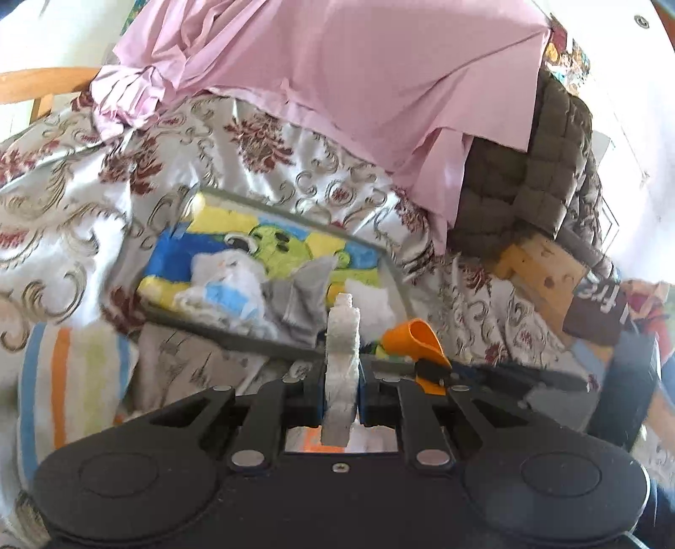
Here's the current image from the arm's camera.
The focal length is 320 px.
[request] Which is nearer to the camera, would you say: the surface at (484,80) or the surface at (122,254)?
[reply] surface at (122,254)
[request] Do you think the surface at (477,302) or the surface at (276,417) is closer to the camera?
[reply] surface at (276,417)
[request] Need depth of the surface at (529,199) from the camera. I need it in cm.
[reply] 64.0
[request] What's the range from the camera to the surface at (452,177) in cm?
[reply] 72.8
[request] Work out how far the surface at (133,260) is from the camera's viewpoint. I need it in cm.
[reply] 30.8
